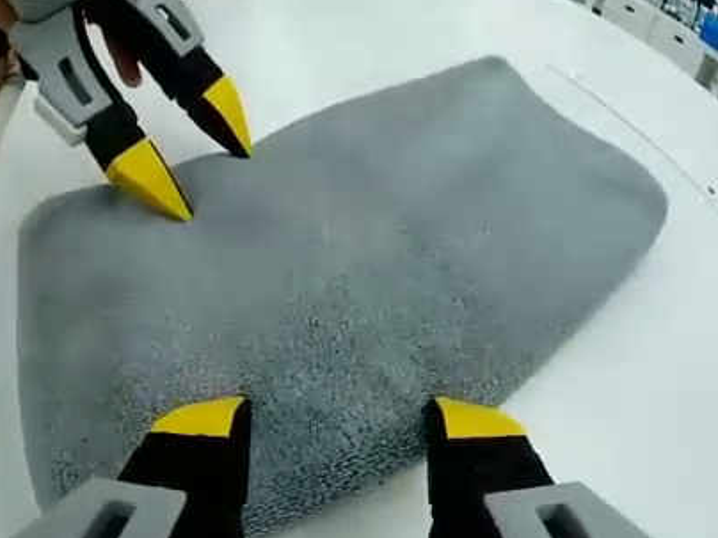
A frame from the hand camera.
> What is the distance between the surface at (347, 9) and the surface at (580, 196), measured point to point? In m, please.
0.375 m.
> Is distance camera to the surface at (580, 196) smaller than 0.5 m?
Yes.
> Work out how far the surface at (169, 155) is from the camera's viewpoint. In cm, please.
21.2 cm.
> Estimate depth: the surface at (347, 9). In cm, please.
39.4 cm.
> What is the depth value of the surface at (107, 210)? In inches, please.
6.3 in.
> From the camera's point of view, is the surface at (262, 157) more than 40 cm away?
No.
